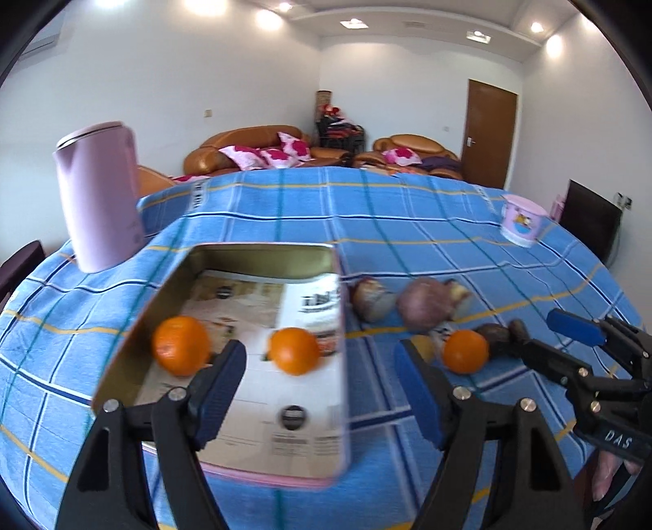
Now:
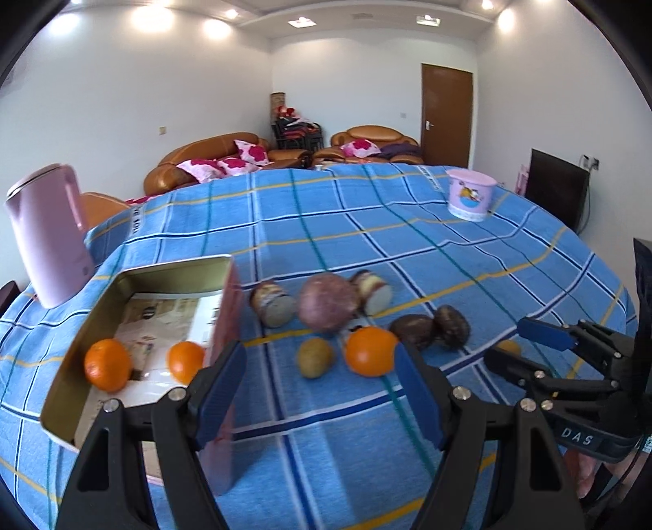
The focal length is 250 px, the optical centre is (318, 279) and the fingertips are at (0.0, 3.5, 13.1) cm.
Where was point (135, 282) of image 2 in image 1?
[210, 258]
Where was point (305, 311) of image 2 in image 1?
[411, 310]
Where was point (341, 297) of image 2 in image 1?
[443, 300]
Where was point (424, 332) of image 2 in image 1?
[503, 339]
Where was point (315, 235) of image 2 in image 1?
[391, 239]
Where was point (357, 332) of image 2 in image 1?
[452, 334]
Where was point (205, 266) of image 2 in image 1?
[294, 252]
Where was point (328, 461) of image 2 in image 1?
[433, 449]
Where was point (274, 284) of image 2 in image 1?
[374, 281]
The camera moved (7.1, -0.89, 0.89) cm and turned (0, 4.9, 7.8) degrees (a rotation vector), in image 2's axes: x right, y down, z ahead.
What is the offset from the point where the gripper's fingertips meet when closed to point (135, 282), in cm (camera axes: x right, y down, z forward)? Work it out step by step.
In image 1: (210, 258)
Lens distortion: too large to triangulate
Depth by eye ~ 23.0 cm
Right of the camera ~ -21.0 cm
Down from the camera ~ 0.4 cm
Offset = (right, down, depth) - fingertips = (-21.0, 0.4, 23.0) - (0.0, 3.5, 13.1) = (-21.0, -3.1, 9.9) cm
Would the fingertips close on that exact spot? no
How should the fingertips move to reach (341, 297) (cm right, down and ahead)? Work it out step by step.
In image 1: (443, 300)
Lens distortion: too large to triangulate
Depth by eye ~ 18.7 cm
Right of the camera = (x - centre x) * depth / focal length = (341 - 318) * 18.7 / 250 = 1.7 cm
Down from the camera = (y - centre y) * depth / focal length = (297 - 279) * 18.7 / 250 = 1.3 cm
Offset = (right, down, depth) - fingertips = (1.7, 1.3, 18.7) - (0.0, 3.5, 13.1) = (1.7, -2.2, 5.6) cm
Would the fingertips close on that exact spot? no
